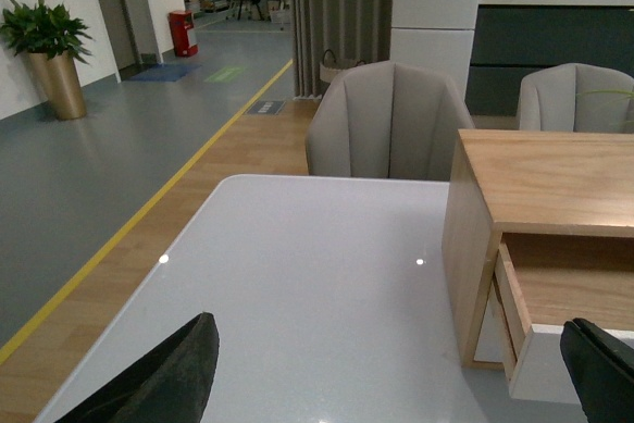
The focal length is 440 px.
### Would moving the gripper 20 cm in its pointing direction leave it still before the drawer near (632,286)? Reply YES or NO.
YES

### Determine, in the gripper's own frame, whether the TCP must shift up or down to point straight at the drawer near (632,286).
down

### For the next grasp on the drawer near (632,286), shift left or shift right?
right

